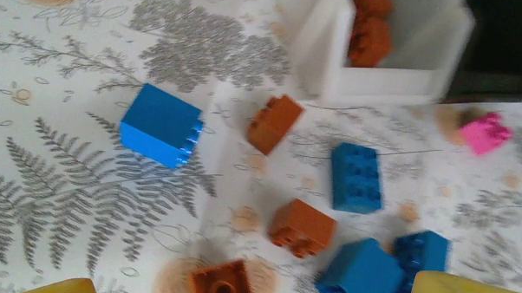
1. From the camera's view, which way would the blue brick at (160, 128) have to be slid to move it toward the gripper, left or right?
Right
2. Seen from the wrist camera, if the blue brick at (160, 128) were carried over to a box held by the gripper, which way would the blue brick at (160, 128) move, left or right?
Right
